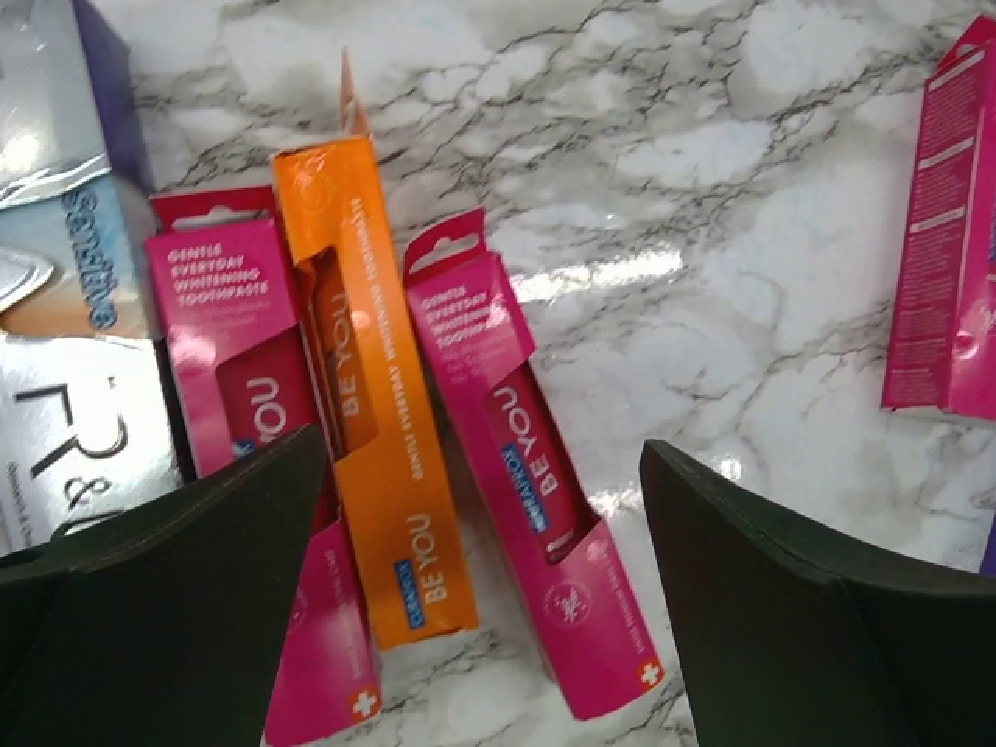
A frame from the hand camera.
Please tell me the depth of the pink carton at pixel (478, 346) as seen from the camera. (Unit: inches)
7.7
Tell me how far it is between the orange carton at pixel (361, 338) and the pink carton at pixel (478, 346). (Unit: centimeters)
3.7
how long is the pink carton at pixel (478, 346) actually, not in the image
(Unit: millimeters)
175
